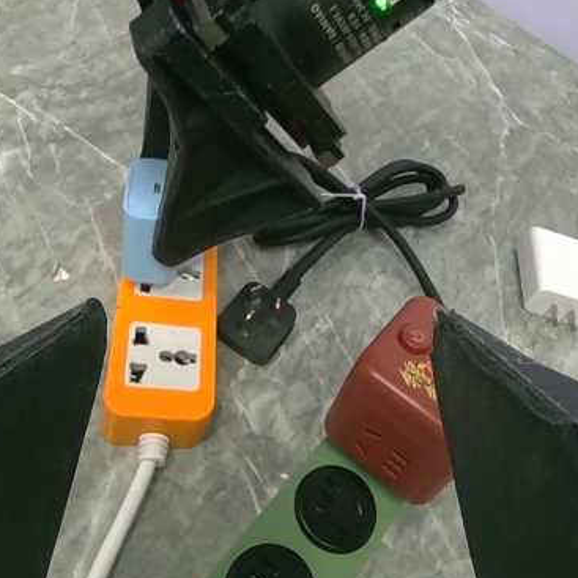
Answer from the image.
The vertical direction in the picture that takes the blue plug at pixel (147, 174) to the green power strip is down.
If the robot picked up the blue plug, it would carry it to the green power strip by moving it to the right in the frame.
